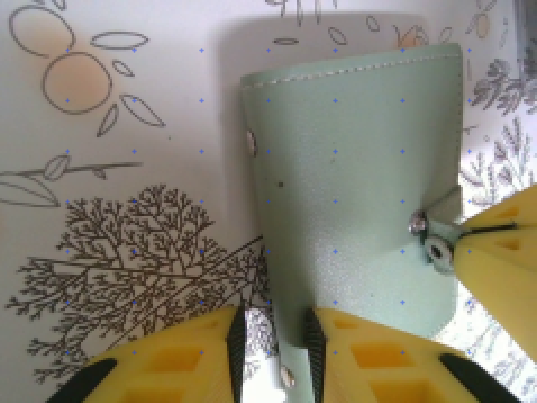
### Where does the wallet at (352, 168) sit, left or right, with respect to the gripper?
right

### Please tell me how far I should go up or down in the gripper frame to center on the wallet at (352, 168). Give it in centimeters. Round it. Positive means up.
+4

